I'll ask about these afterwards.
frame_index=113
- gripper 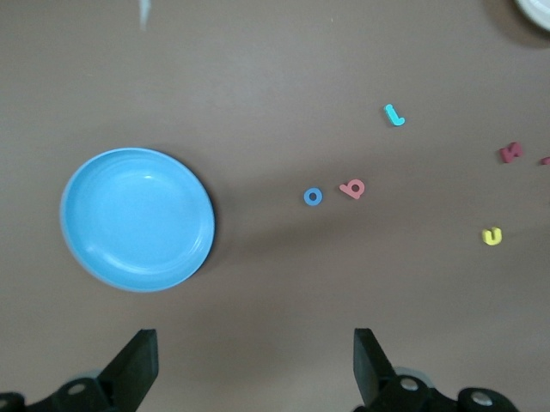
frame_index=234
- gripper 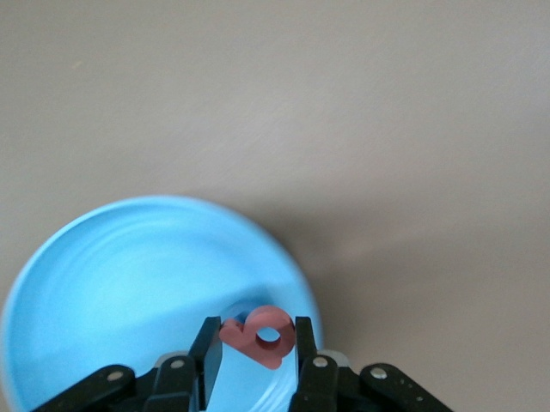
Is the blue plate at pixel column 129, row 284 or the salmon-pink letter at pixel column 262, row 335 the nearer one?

Looks like the salmon-pink letter.

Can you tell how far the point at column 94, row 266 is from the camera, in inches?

It's roughly 8.7 inches from the lens.

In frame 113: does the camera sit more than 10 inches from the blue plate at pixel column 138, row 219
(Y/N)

Y.

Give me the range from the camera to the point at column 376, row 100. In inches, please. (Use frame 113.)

Roughly 17.3 inches from the viewpoint.

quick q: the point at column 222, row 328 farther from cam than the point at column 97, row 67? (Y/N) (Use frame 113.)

Y.

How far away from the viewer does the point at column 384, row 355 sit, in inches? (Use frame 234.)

9.5 inches from the camera.

